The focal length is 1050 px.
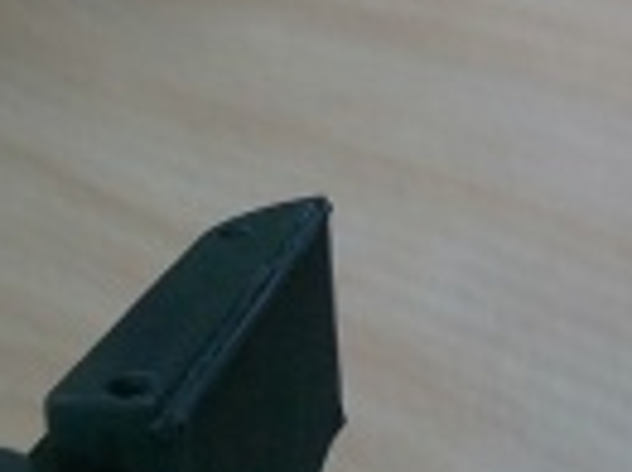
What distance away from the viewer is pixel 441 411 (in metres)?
0.17

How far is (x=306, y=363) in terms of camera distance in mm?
95

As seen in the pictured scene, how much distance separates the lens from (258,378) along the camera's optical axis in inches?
3.31

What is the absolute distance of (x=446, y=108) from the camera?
0.21 metres

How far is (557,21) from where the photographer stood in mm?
215

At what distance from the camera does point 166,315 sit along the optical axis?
0.274 ft

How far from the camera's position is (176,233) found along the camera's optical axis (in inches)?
8.02

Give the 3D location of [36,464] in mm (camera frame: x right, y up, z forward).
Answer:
(-17, -15, 75)

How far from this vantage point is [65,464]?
74mm

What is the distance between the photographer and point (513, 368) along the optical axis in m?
0.17

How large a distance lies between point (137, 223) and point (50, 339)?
26 millimetres

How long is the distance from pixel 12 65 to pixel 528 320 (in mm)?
135

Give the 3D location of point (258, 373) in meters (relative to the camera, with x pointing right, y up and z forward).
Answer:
(-0.004, -0.010, 0.084)

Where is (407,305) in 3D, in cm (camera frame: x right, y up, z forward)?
(1.6, -1.2, 18.0)
